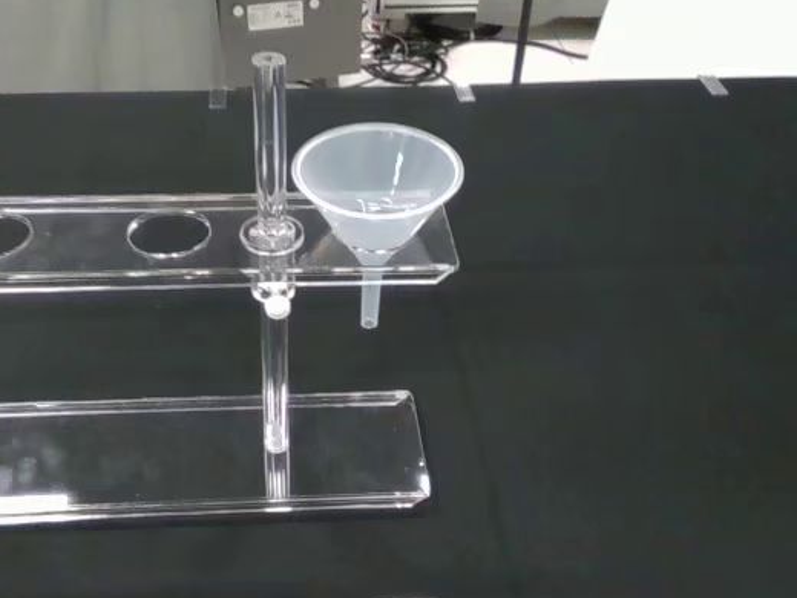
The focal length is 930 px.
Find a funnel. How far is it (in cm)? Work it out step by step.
Location: (376, 178)
Edges: (293, 167), (411, 238)
Apparent size = sqrt((411 - 293)**2 + (238 - 167)**2) = 138 px
True size ~ 7.2 cm
Depth = focal length * true size / apparent size = 930 * 7.2 / 138 = 48.5 cm
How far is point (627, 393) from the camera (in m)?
0.685
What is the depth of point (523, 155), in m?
0.937
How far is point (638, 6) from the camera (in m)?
1.461
